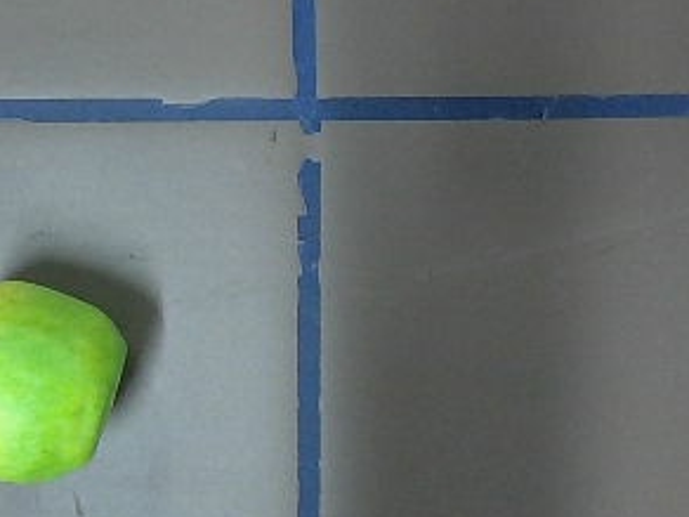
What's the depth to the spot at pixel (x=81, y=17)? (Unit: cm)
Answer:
Roughly 45.7 cm from the viewpoint.
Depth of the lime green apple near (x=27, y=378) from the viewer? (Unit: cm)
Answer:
The lime green apple near (x=27, y=378) sits about 40.8 cm away.
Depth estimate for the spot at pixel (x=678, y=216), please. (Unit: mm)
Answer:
About 480 mm.
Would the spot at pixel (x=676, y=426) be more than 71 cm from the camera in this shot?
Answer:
nope
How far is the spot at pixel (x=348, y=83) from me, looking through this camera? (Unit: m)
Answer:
0.466 m from the camera.
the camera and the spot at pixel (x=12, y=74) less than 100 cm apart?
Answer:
yep
